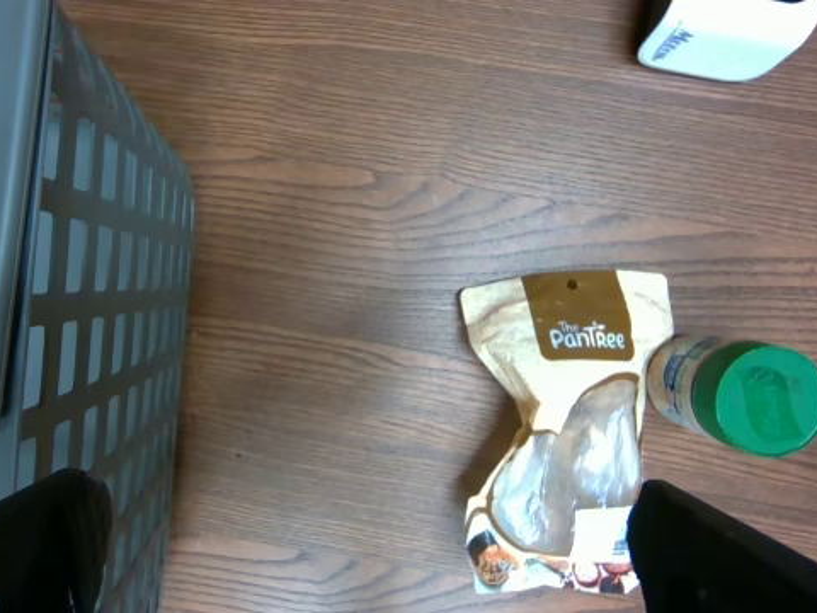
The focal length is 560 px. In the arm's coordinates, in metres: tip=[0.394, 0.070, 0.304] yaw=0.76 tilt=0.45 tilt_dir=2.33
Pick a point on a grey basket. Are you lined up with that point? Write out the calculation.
Grey basket: pixel (5, 194)
Where the gripper would land: (363, 350)
Offset right in the image ≈ -0.084 m
Offset up in the image ≈ 0.059 m
Image right, in the arm's axes = (cos(yaw), sin(yaw)) = (cos(0.76), sin(0.76)) = (0.725, 0.689)
Image up, in the arm's axes = (-sin(yaw), cos(yaw)) = (-0.689, 0.725)
Move = offset right × image right + offset up × image up = -0.084 × (0.725, 0.689) + 0.059 × (-0.689, 0.725) = (-0.102, -0.015) m
Goal = tip + move = (0.394, 0.070) + (-0.102, -0.015) = (0.292, 0.055) m
Distance to move = √((-0.102)² + (-0.015)²) = 0.103 m
Lined up (within 0.02 m)? 0.103 ≥ 0.02, so no
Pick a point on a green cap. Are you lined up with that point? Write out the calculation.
Green cap: pixel (761, 389)
Where the gripper would land: (363, 350)
Offset right in the image ≈ 0.234 m
Offset up in the image ≈ -0.012 m
Image right, in the arm's axes = (cos(yaw), sin(yaw)) = (cos(0.76), sin(0.76)) = (0.725, 0.689)
Image up, in the arm's axes = (-sin(yaw), cos(yaw)) = (-0.689, 0.725)
Move = offset right × image right + offset up × image up = 0.234 × (0.725, 0.689) + (-0.012) × (-0.689, 0.725) = (0.178, 0.153) m
Goal = tip + move = (0.394, 0.070) + (0.178, 0.153) = (0.572, 0.223) m
Distance to move = √(0.178² + 0.153²) = 0.235 m
Lined up (within 0.02 m)? 0.235 ≥ 0.02, so no
